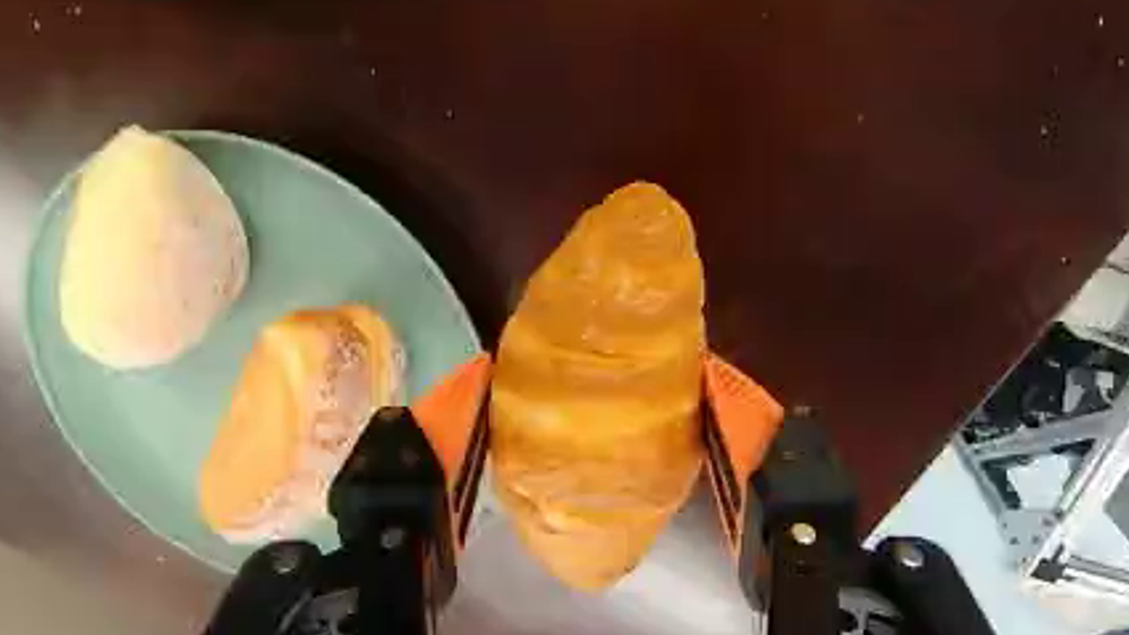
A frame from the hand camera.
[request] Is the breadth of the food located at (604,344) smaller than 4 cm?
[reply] No
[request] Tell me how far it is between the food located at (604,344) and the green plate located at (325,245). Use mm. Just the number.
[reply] 185
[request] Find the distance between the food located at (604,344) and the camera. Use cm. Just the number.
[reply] 16.3
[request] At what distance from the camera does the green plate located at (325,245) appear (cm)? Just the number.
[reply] 29.4
